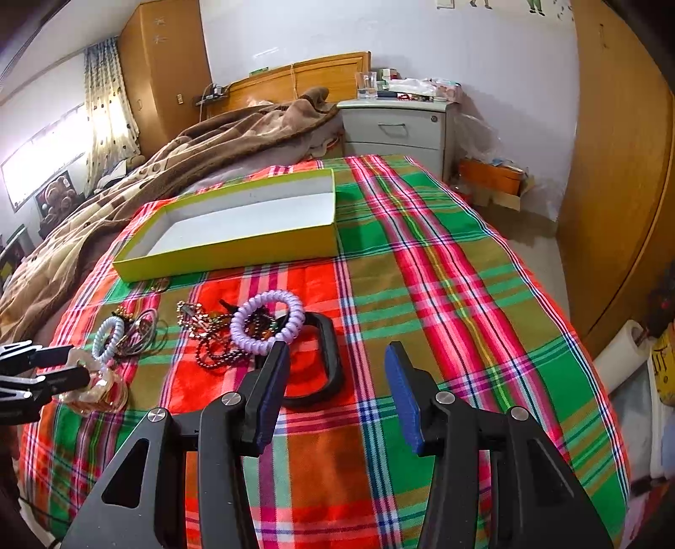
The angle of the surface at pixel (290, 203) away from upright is 89°.
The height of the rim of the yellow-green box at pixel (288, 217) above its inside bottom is 0.029 m.
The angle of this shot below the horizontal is 42°.
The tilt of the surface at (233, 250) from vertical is 1°.
